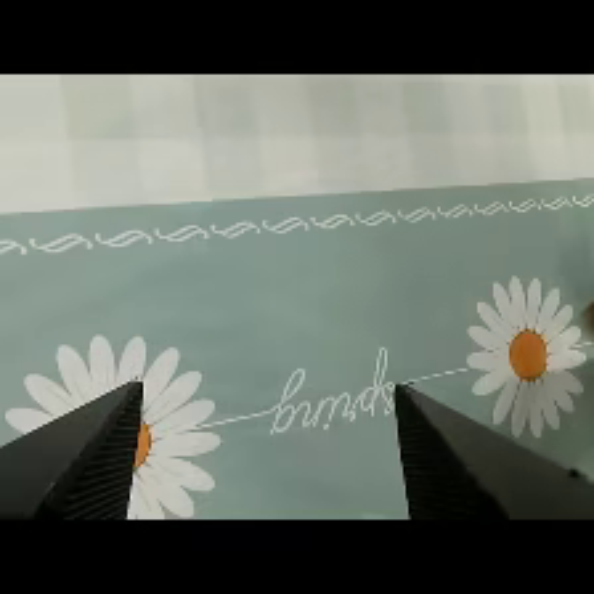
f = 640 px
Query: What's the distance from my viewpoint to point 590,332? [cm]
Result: Approx. 52.2 cm
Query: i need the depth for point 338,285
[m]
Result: Approx. 0.428 m
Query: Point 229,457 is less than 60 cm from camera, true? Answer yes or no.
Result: Yes
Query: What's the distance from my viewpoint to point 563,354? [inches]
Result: Approx. 20.0 in
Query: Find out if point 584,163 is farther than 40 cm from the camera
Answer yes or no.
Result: Yes
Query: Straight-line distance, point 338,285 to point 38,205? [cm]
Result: Approx. 19.3 cm
